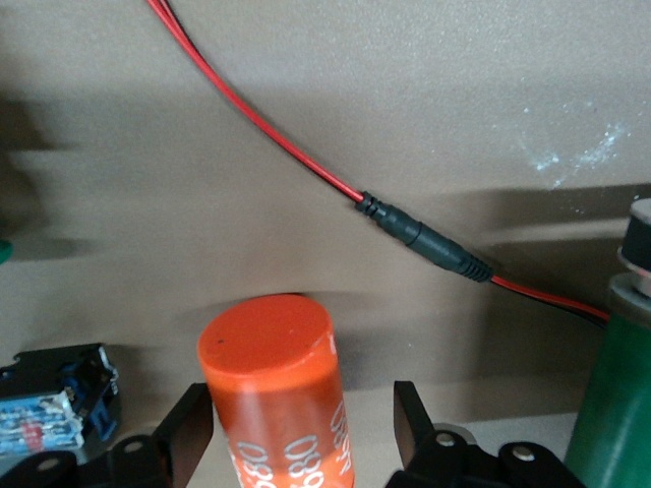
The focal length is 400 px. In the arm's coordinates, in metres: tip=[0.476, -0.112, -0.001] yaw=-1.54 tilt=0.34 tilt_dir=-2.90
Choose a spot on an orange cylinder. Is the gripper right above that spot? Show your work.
Orange cylinder: at (268, 353)
Going straight down, the gripper lands at: (304, 397)
Gap right in the image ≈ -0.009 m
Gap up in the image ≈ 0.044 m
Image right, in the arm's axes = (cos(yaw), sin(yaw)) = (cos(-1.54), sin(-1.54)) = (0.031, -1.000)
Image up, in the arm's axes = (-sin(yaw), cos(yaw)) = (1.000, 0.031)
Move = gap right · image right + gap up · image up = -0.009 · (0.031, -1.000) + 0.044 · (1.000, 0.031) = (0.044, 0.010) m
New position = tip + move = (0.476, -0.112) + (0.044, 0.010) = (0.520, -0.102) m
Distance to move = √(0.044² + 0.010²) = 0.045 m
Lined up (within 0.02 m)? 0.045 ≥ 0.02, so no
